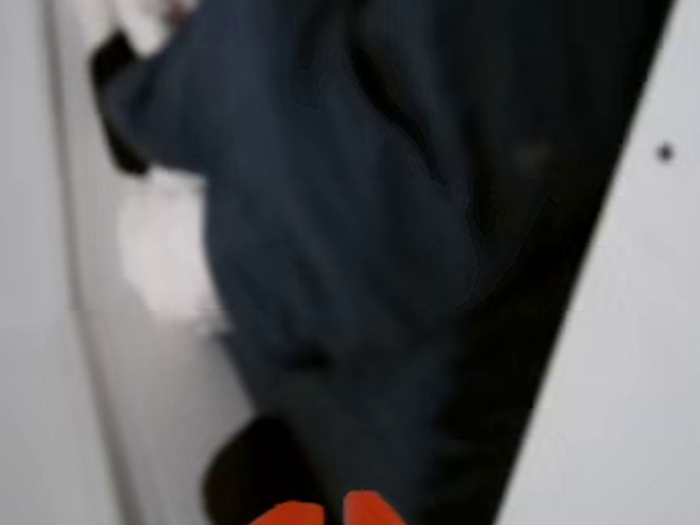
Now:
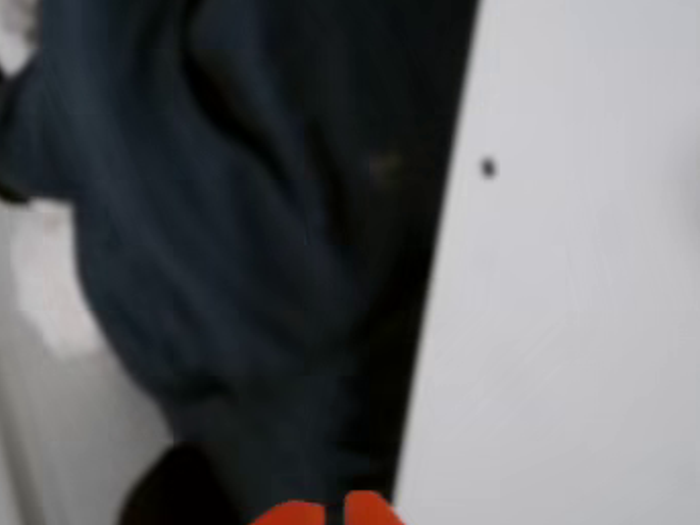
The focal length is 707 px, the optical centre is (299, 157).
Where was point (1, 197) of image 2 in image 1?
[122, 168]
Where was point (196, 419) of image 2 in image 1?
[286, 393]
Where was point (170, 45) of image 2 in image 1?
[336, 32]
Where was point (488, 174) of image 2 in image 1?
[666, 160]
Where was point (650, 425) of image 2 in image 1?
out of view
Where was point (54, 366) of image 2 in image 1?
[145, 334]
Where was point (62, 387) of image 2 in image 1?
[152, 353]
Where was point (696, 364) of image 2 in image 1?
out of view
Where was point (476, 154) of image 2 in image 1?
[654, 140]
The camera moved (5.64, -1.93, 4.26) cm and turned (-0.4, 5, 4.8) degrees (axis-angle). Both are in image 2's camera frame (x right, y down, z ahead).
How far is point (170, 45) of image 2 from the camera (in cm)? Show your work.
Same point in image 1: (336, 32)
Lens distortion: small
Without the rotation = (336, 32) rotated by (0.4, -5, -4.8) degrees = (264, 27)
Parallax in x = 264 − 170 = 94 px
Pixels from centre = 264 − 299 = -35 px
Depth = (focal length × move right − pixels from centre × move ahead) ÷ parallax = (707 × 5.64 − (-35) × 4.26) ÷ 94 = (3987.48 − (-149.1)) ÷ 94 = 4136.58 ÷ 94 = 44.0 cm
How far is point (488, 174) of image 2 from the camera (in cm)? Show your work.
Same point in image 1: (666, 160)
Lens distortion: small
Without the rotation = (666, 160) rotated by (0.4, -5, -4.8) degrees = (590, 128)
Parallax in x = 590 − 488 = 102 px
Pixels from centre = 590 − 299 = 291 px
Depth = (focal length × move right − pixels from centre × move ahead) ÷ parallax = (707 × 5.64 − 291 × 4.26) ÷ 102 = (3987.48 − 1239.66) ÷ 102 = 2747.82 ÷ 102 = 26.9 cm
